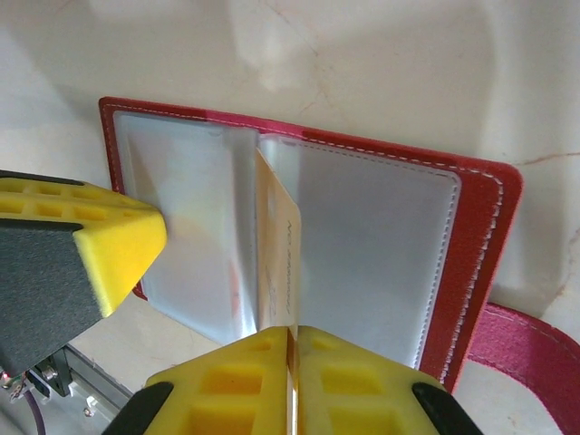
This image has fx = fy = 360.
Checking: how far is the card holder seen at (x=476, y=245) from the point at (x=129, y=390)?
A) 27.3 cm
B) 12.9 cm
C) 6.1 cm
-> A) 27.3 cm
Give me the depth of the card holder seen at (x=476, y=245).
A) 9.2 cm
B) 4.4 cm
C) 19.0 cm
D) 39.5 cm
-> A) 9.2 cm
Is it the point at (x=315, y=314) or the point at (x=401, y=90) that's farther from the camera?
A) the point at (x=401, y=90)
B) the point at (x=315, y=314)
-> B) the point at (x=315, y=314)
Between the point at (x=293, y=264) and the point at (x=401, y=90), how far is it?
A) 8.9 cm
B) 15.2 cm
C) 5.2 cm
D) 26.1 cm
-> C) 5.2 cm
For the log: distance between the point at (x=528, y=278) and the point at (x=316, y=279)?
A) 3.0 cm
B) 6.4 cm
-> B) 6.4 cm
Where along the depth axis is the point at (x=528, y=278), counting from the camera?
A) 3.7 cm
B) 14.1 cm
C) 5.8 cm
D) 9.0 cm
-> D) 9.0 cm
Is the point at (x=488, y=156) less than 20 cm out from the lens?
A) No
B) Yes
-> B) Yes
